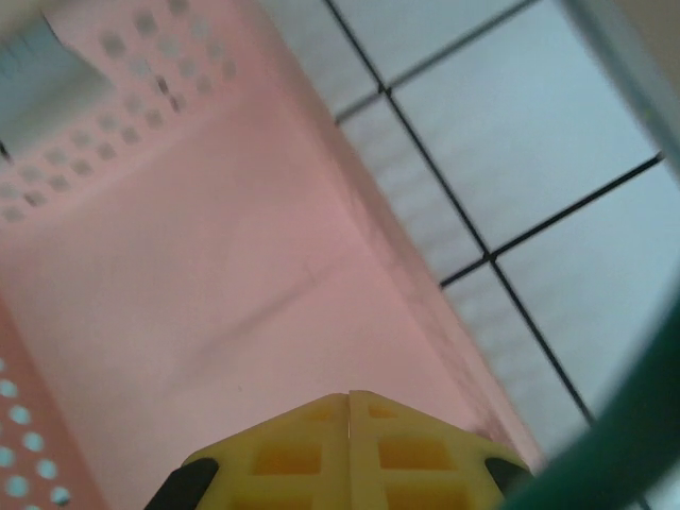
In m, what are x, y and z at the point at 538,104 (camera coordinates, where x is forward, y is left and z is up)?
(0.213, -0.102, 0.079)

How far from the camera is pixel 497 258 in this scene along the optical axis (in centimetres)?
20.6

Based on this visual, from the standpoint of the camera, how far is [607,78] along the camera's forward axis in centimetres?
21.3

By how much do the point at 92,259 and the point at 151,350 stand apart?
0.191 ft

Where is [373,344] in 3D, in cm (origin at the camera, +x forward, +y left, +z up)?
(20.6, -1.7, -4.2)

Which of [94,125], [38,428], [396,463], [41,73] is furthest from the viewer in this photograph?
[38,428]

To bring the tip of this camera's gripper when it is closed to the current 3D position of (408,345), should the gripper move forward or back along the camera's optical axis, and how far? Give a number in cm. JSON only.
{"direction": "forward", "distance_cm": 11.1}

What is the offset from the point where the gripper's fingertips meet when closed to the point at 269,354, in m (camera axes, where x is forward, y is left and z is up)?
(0.118, 0.038, -0.013)

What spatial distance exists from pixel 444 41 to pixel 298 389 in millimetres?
192

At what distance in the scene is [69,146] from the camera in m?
0.19

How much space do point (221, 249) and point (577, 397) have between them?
190 mm

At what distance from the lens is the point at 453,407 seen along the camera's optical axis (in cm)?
20.1

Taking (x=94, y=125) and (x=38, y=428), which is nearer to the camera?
(x=94, y=125)

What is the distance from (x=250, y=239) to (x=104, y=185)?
8.1 cm

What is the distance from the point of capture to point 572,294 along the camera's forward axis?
205 millimetres

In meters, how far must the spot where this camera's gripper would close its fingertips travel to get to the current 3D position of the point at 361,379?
0.12

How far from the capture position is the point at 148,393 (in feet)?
0.71

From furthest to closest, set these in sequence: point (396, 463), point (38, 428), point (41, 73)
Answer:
point (38, 428) > point (41, 73) > point (396, 463)

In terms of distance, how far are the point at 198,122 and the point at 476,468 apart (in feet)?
0.68

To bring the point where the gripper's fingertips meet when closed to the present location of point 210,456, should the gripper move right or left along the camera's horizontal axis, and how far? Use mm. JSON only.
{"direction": "left", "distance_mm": 22}

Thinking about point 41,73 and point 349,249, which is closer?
point 41,73

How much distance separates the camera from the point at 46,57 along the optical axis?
0.496 ft

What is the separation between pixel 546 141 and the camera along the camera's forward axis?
21.2cm

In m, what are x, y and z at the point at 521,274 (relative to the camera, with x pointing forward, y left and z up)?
(0.206, -0.089, -0.007)

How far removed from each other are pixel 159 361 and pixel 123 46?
14.7 cm

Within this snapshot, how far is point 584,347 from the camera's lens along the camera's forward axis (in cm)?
20.2
